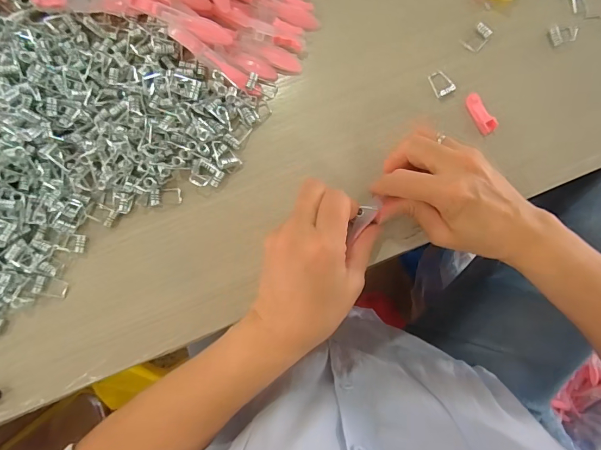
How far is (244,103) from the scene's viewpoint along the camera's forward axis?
318mm

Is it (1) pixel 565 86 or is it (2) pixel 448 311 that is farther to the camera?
(2) pixel 448 311

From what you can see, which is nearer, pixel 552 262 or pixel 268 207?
pixel 552 262

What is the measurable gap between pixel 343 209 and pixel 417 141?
0.072 meters

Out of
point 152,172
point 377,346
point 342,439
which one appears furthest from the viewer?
point 377,346

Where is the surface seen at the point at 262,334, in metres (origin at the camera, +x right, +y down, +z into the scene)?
(-0.024, 0.074, 0.260)

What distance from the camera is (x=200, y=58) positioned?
1.046ft

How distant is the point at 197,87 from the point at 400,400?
0.913ft

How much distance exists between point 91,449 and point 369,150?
288 mm

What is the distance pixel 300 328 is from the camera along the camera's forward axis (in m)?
0.248

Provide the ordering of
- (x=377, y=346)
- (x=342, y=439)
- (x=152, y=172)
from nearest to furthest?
(x=342, y=439) → (x=152, y=172) → (x=377, y=346)

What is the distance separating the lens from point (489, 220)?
250 mm

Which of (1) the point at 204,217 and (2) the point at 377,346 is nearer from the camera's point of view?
(1) the point at 204,217

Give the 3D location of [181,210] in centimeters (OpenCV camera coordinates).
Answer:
(-9.2, -1.0, 31.9)

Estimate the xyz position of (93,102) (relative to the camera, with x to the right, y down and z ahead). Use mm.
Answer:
(-154, -92, 316)

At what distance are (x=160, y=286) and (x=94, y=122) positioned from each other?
5.24 inches

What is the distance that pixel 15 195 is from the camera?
0.309m

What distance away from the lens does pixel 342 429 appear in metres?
0.255

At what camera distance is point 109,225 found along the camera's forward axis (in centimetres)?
31.6

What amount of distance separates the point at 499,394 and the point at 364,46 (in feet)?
0.967

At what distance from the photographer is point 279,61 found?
1.064 feet

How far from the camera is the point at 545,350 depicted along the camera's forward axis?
1.135ft

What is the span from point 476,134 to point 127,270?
0.303m
